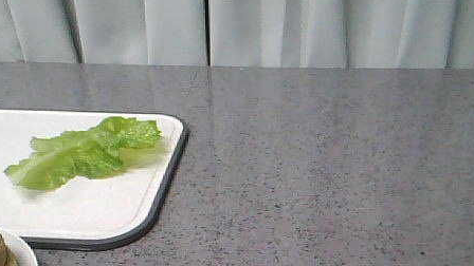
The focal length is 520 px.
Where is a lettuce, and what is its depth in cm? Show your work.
Pixel: (66, 156)
Endpoints: (7, 175), (160, 133)
Span in the image = sqrt((160 - 7)**2 + (175 - 133)**2) = 159 px
Physical span ~ 15.0 cm
Distance = focal length * physical span / span in the image = 520 * 15.0 / 159 = 49.1 cm
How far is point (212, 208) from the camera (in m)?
0.464
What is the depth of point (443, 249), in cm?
41.1
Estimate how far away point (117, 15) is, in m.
0.753
